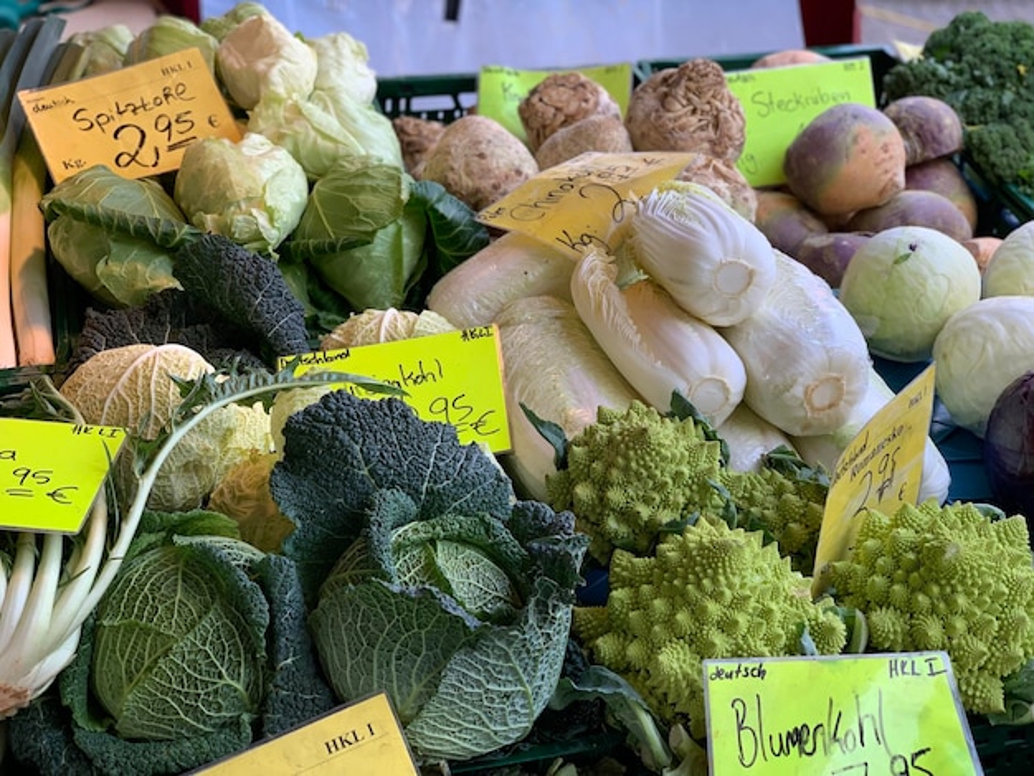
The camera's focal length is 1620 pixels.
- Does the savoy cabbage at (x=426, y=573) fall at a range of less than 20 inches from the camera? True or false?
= false
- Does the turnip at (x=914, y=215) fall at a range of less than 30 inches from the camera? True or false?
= false
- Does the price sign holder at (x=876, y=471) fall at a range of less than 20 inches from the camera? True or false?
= false
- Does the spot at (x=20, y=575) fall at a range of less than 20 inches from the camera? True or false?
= false
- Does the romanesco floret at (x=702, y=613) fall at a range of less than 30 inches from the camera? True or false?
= false
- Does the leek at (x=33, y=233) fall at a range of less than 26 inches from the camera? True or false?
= false
